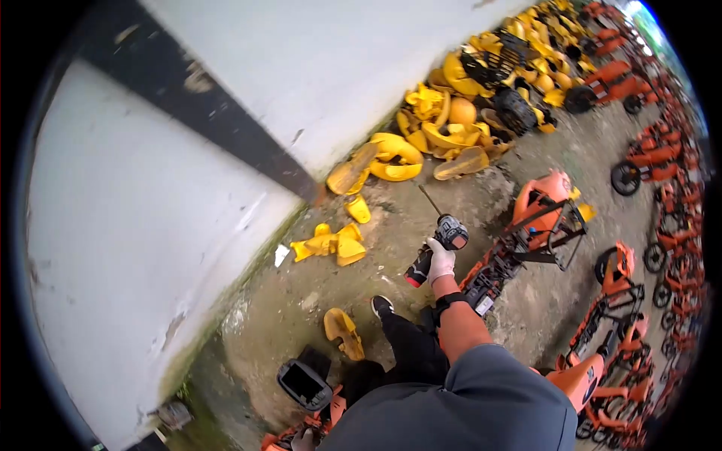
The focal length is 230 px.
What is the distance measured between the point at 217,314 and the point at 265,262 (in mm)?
525

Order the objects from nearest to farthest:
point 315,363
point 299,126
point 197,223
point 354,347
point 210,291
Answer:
point 197,223
point 299,126
point 210,291
point 315,363
point 354,347

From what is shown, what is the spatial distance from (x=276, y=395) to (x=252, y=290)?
2.569 ft

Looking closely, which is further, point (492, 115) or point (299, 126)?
point (492, 115)

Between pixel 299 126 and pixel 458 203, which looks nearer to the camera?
pixel 299 126

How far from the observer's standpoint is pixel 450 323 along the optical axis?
15.93 inches

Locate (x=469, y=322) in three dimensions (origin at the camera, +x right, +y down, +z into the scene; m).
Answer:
(0.181, 0.164, 0.356)

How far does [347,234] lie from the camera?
130.1cm

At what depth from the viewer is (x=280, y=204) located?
1004 mm

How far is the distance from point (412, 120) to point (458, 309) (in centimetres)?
116.4

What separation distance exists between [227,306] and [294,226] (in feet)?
2.36

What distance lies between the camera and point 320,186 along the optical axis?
1.24 m

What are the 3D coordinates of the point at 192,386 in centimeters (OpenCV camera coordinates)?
(-156.4, 141.0, 125.3)

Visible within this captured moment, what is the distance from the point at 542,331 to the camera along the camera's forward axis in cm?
117.2

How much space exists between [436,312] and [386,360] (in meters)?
0.99

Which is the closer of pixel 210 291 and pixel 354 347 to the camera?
pixel 210 291

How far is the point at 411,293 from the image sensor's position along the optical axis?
1.29m

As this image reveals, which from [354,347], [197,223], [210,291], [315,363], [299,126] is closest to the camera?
[197,223]

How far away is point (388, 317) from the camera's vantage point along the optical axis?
117.2 cm

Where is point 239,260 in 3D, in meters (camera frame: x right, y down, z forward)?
(-0.662, 0.164, 1.064)

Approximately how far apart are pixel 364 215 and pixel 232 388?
1667 mm

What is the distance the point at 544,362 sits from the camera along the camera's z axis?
3.652 ft

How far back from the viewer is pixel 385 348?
3.996 ft
